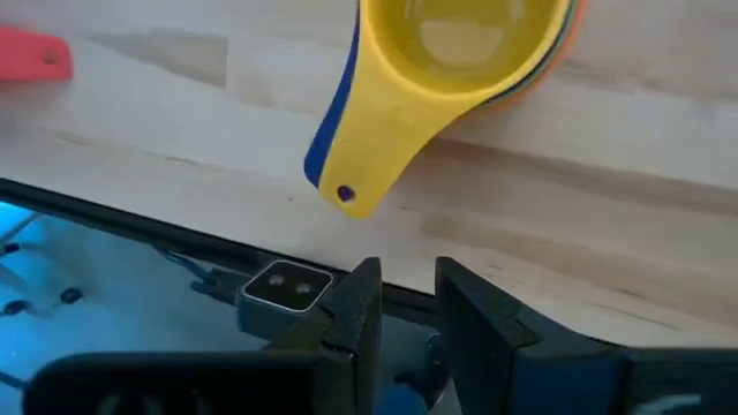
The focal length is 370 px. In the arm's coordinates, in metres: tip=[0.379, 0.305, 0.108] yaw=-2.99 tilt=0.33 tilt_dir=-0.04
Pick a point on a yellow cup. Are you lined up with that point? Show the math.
Yellow cup: pixel (450, 70)
Going straight down, the gripper lands at: (459, 186)
Offset right in the picture ≈ -0.002 m
Offset up in the picture ≈ 0.060 m
Picture right, in the arm's axes = (cos(yaw), sin(yaw)) = (cos(-2.99), sin(-2.99)) = (-0.989, -0.151)
Picture up, in the arm's axes = (-sin(yaw), cos(yaw)) = (0.151, -0.989)
Move = offset right · picture right + offset up · picture up = -0.002 · (-0.989, -0.151) + 0.060 · (0.151, -0.989) = (0.011, -0.059) m
New position = tip + move = (0.379, 0.305) + (0.011, -0.059) = (0.390, 0.246) m
Distance to move = √(0.011² + (-0.059)²) = 0.060 m
Lined up (within 0.02 m)? 0.060 ≥ 0.02, so no
